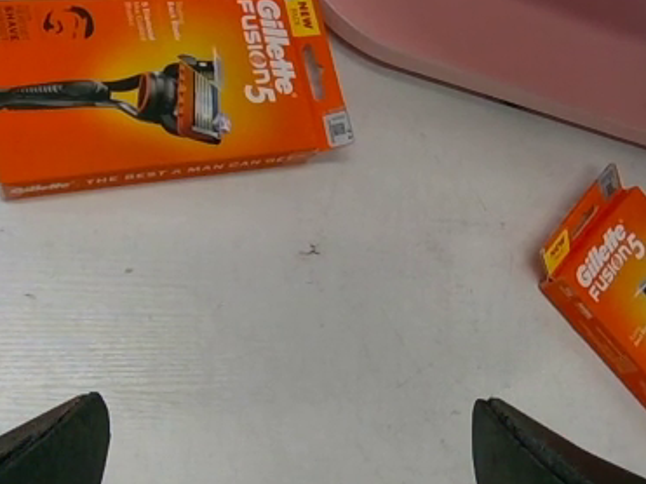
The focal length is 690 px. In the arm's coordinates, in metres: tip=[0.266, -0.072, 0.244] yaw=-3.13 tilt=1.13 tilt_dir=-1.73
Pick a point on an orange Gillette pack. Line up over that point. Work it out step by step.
Orange Gillette pack: pixel (625, 279)
Spot straight below the gripper: (164, 447)
Error right in the picture ≈ 0.291 m
Error up in the picture ≈ 0.115 m
Picture right, in the arm's axes = (cos(yaw), sin(yaw)) = (cos(-3.13), sin(-3.13)) = (-1.000, -0.012)
Picture up, in the arm's axes = (-sin(yaw), cos(yaw)) = (0.012, -1.000)
Move = error right · picture right + error up · picture up = 0.291 · (-1.000, -0.012) + 0.115 · (0.012, -1.000) = (-0.290, -0.118) m
Target = tip + move = (0.266, -0.072) + (-0.290, -0.118) = (-0.024, -0.190) m
Distance to move = √((-0.290)² + (-0.118)²) = 0.313 m
Lined up before the move (within 0.02 m)? 0.313 ≥ 0.02, so no
